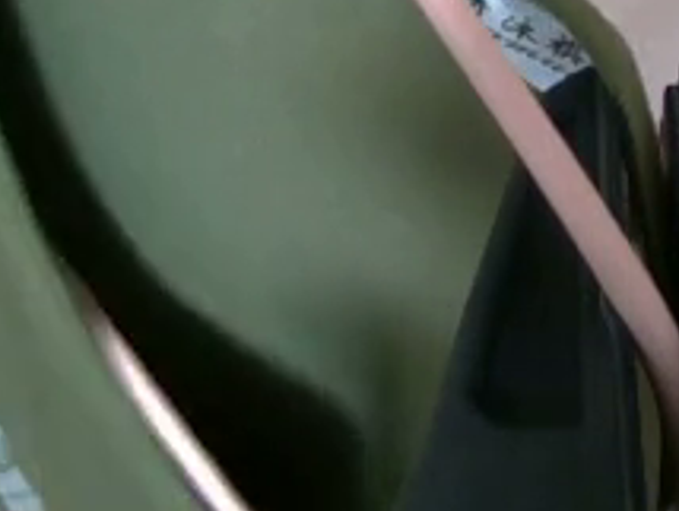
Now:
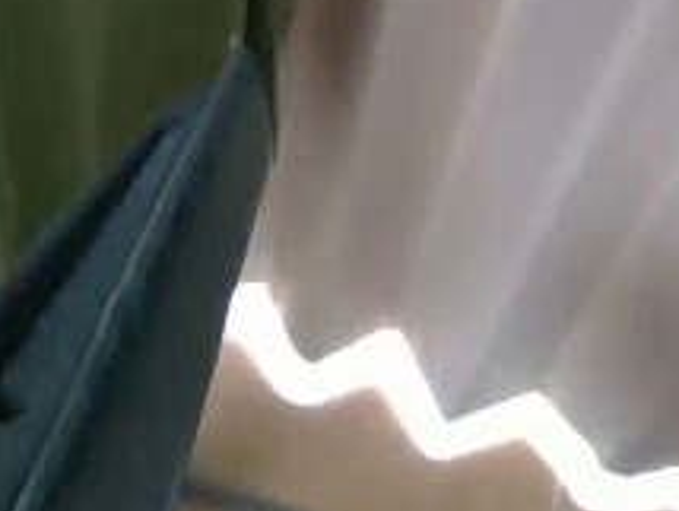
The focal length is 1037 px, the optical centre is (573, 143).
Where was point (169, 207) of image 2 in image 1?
on the gripper
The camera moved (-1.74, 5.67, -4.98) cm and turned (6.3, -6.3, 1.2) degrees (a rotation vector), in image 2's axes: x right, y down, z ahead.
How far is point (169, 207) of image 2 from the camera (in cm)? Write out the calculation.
Match in image 1: it moves with the camera, so can't triangulate
Depth: about 12.0 cm
